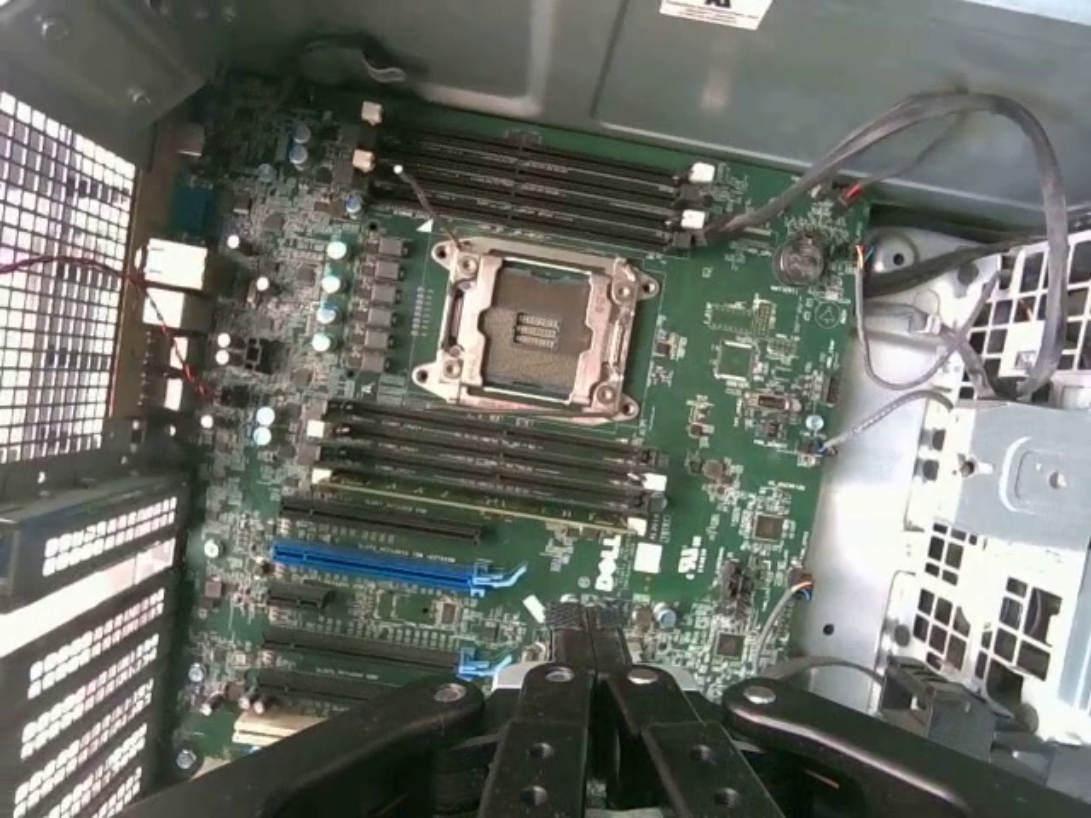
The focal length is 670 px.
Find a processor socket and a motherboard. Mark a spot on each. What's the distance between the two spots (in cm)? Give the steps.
Processor socket: at (536, 333), depth ≈ 30.5 cm
Motherboard: at (502, 399), depth ≈ 30.8 cm
Gap in the image plane ≈ 3.4 cm
Depth gap = 30.8 − 30.5 = 0.3 cm
Distance = √(gap in the image plane² + depth gap²) = √(3.4² + 0.3²) = 3.4 cm
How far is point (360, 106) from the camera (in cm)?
29.8
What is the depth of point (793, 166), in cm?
30.3
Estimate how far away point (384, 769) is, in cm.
8.6
